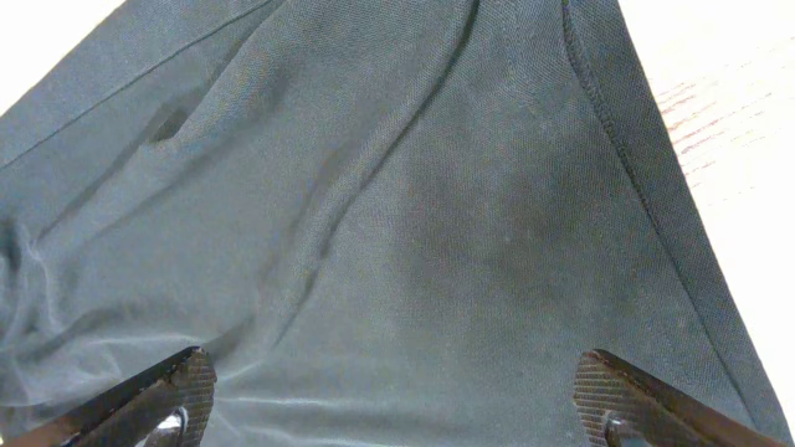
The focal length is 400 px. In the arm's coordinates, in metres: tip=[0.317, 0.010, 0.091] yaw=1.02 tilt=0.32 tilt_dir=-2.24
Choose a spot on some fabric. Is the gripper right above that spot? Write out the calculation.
Fabric: at (349, 190)
Where the gripper would land: (463, 218)
Error right in the image ~ -0.057 m
Error up in the image ~ 0.007 m
Image right, in the arm's axes = (cos(yaw), sin(yaw)) = (cos(1.02), sin(1.02)) = (0.523, 0.852)
Image up, in the arm's axes = (-sin(yaw), cos(yaw)) = (-0.852, 0.523)
Move = error right * image right + error up * image up = -0.057 * (0.523, 0.852) + 0.007 * (-0.852, 0.523) = (-0.036, -0.045) m
New position = tip + move = (0.317, 0.010) + (-0.036, -0.045) = (0.281, -0.035) m
Length of the move = sqrt((-0.036)**2 + (-0.045)**2) = 0.058 m
Lined up (within 0.02 m)? 0.058 >= 0.02, so no
